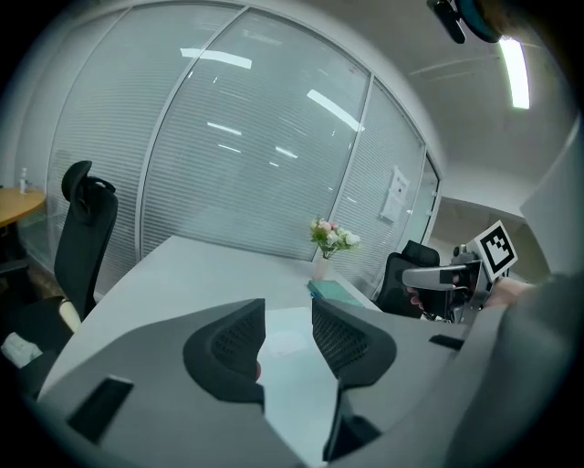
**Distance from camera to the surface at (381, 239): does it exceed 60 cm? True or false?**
true

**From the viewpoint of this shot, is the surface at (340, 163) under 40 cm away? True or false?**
false

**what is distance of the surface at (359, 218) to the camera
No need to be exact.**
108 cm

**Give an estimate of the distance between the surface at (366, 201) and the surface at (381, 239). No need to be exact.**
53 cm

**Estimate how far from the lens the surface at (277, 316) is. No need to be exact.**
34 cm

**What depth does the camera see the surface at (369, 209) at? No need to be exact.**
110 cm

